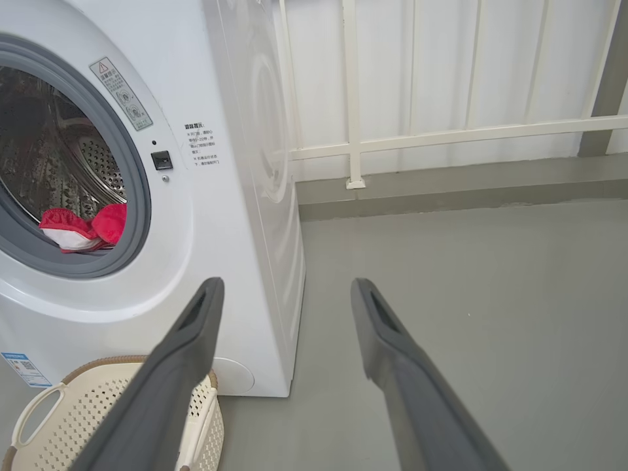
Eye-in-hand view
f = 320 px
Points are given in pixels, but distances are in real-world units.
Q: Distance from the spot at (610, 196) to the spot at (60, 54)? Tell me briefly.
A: Estimated: 1.467 meters.
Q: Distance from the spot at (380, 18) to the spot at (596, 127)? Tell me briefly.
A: Estimated: 0.849 meters.
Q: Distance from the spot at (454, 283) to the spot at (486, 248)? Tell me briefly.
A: Estimated: 0.204 meters.
